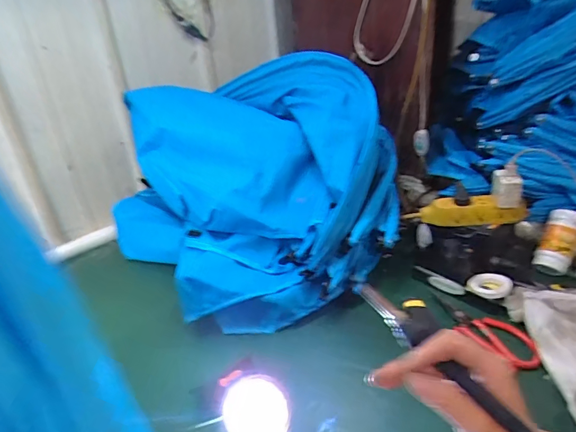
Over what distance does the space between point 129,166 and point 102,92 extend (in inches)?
6.48

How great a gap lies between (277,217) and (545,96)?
583mm

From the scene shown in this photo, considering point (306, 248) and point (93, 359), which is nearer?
point (93, 359)

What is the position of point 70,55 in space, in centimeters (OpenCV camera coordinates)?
(-40.8, -30.1, 77.5)

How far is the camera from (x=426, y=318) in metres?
0.650

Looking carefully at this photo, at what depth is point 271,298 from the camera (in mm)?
648

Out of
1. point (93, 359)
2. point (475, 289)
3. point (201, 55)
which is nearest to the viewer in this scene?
point (93, 359)

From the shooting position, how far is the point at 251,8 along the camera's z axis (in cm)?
86.1

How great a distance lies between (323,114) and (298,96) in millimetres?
92

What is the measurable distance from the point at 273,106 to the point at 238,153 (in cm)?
16.5

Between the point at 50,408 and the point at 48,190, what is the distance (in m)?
0.761

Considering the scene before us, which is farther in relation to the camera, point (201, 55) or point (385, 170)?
point (201, 55)

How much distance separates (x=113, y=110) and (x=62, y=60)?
13.1 cm

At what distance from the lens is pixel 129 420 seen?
0.204 m

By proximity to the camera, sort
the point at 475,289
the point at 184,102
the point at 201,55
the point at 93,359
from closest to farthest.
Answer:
the point at 93,359 → the point at 475,289 → the point at 184,102 → the point at 201,55

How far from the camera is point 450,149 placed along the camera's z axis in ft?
3.164

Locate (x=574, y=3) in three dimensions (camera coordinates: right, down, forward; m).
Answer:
(0.578, -0.428, 0.833)

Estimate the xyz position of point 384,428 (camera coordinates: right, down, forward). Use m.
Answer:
(0.119, 0.262, 0.511)

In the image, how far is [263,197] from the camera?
2.354ft

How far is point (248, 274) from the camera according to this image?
2.228 feet

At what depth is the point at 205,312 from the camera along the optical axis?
0.637 meters

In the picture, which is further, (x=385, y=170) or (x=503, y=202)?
(x=385, y=170)

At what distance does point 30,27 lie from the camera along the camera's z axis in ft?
2.359
